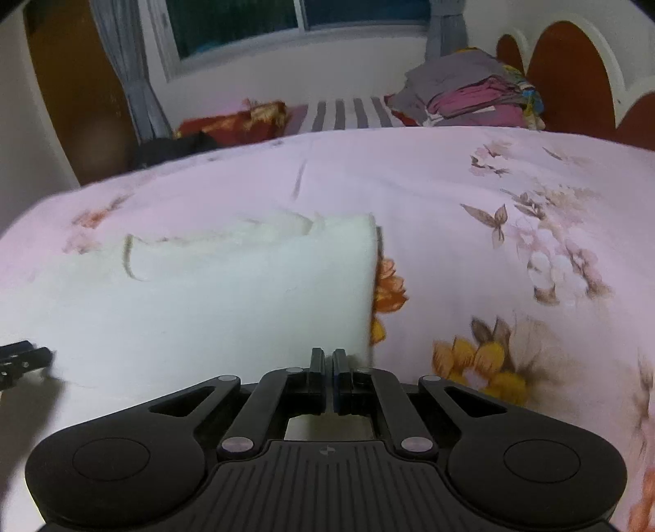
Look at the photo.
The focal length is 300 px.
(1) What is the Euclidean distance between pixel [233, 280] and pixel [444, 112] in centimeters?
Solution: 116.2
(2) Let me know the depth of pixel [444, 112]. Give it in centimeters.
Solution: 101.3
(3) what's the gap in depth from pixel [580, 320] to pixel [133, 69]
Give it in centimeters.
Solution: 105.9
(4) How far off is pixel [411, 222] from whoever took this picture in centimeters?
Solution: 26.5
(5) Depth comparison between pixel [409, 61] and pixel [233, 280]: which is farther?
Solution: pixel [409, 61]
